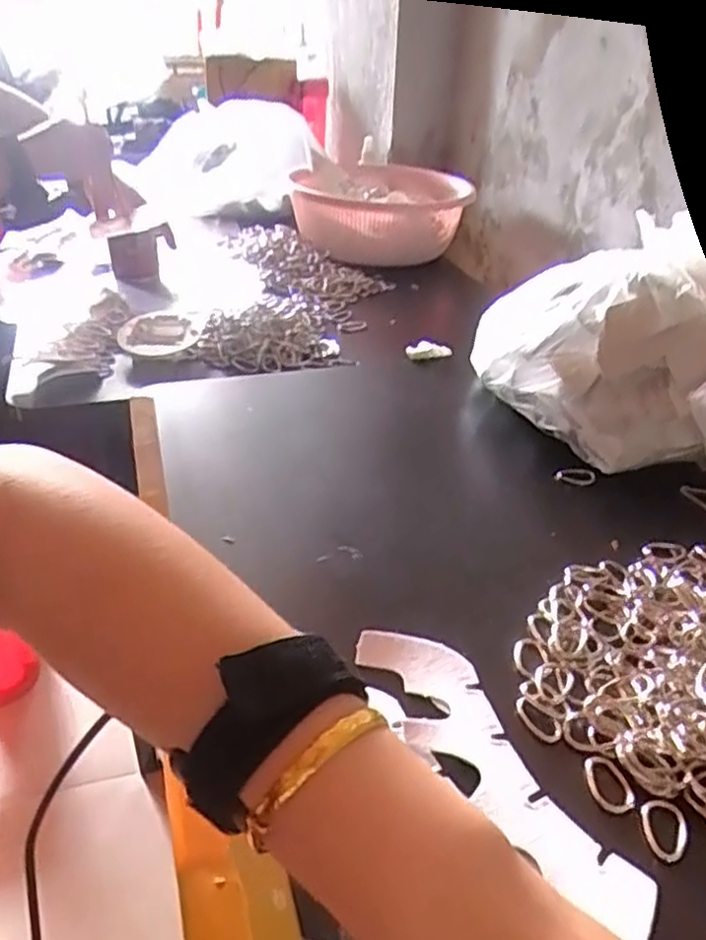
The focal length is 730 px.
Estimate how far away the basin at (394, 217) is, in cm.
109.2
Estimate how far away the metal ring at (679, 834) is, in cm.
33.5
